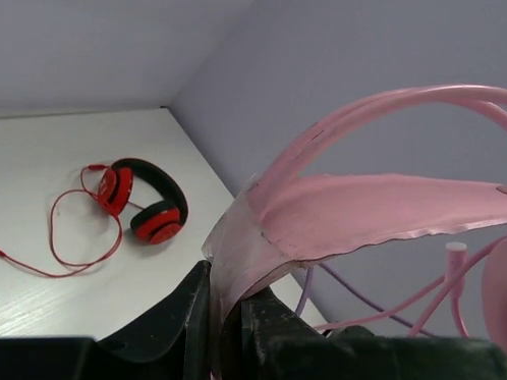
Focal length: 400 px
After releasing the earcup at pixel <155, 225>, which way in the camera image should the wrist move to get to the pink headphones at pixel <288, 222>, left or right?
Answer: right
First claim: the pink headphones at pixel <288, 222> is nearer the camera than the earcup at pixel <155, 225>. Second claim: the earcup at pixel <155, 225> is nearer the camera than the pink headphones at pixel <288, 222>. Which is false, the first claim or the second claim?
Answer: the second claim
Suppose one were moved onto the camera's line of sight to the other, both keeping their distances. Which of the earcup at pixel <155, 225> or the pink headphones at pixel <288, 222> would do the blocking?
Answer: the pink headphones
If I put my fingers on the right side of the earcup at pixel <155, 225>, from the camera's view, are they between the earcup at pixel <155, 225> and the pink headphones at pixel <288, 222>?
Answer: yes
